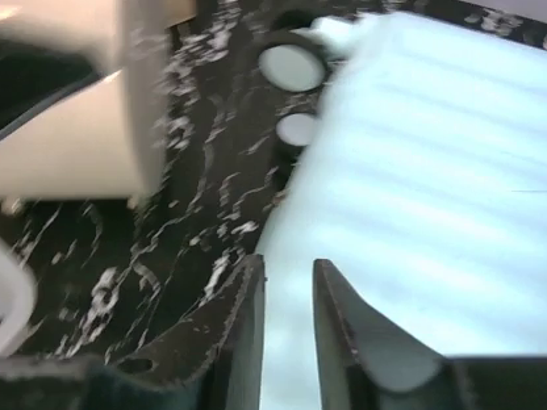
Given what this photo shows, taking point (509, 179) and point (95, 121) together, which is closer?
point (509, 179)

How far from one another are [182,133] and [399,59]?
31.8 cm

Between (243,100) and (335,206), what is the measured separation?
0.35 meters

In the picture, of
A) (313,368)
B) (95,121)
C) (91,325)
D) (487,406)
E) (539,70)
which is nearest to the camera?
(487,406)

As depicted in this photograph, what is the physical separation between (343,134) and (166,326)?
0.921 ft

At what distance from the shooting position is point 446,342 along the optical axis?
24.5 centimetres

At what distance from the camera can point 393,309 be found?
25.3 centimetres

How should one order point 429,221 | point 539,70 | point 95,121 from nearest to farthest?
1. point 429,221
2. point 539,70
3. point 95,121

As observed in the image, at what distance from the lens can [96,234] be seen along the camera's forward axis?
52.7cm

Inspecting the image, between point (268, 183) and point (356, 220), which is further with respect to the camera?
point (268, 183)

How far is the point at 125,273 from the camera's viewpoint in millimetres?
509

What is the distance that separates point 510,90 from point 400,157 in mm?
88

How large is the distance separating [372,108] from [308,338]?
0.469 feet

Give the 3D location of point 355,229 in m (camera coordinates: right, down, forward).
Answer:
(0.044, 0.013, 0.272)

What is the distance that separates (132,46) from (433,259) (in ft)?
0.85

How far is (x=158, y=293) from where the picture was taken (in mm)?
501

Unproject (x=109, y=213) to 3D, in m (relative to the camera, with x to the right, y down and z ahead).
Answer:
(-0.169, 0.009, 0.537)

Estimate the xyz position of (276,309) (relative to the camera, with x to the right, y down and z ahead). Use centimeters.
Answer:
(0.2, 5.2, 25.5)

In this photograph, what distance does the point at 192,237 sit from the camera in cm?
52.7

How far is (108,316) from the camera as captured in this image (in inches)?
19.33

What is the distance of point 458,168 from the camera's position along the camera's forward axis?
0.944 feet

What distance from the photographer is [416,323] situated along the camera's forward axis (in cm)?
25.0

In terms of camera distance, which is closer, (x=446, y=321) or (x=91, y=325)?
(x=446, y=321)
